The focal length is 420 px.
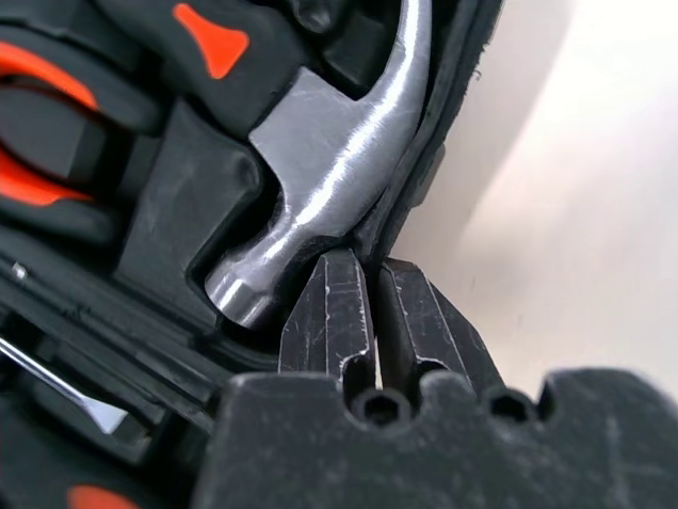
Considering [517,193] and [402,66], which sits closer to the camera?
[402,66]

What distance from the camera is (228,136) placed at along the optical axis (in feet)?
0.37

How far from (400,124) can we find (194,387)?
0.273ft

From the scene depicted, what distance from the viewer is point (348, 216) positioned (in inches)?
4.15

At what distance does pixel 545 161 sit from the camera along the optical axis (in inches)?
4.67

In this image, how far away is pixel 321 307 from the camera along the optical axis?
0.08 m

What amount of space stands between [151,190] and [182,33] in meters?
0.04

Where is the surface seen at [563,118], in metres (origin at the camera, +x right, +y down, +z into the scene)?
(0.063, -0.038, 0.119)

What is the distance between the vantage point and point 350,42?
10.5 centimetres

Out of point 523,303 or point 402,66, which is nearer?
point 402,66

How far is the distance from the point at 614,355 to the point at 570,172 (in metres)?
0.05

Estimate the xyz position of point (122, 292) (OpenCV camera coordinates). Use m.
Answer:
(-0.059, 0.010, 0.113)

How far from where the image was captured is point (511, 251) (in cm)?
11.8

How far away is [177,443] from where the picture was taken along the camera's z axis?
0.12m

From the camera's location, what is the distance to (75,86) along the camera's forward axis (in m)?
0.11

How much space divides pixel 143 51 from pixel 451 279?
108 millimetres

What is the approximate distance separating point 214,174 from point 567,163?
97 mm

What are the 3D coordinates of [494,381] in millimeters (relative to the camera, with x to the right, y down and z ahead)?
(23, 19, 63)

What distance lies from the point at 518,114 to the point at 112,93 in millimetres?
114

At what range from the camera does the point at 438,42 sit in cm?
9.2

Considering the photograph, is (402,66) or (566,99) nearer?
(402,66)
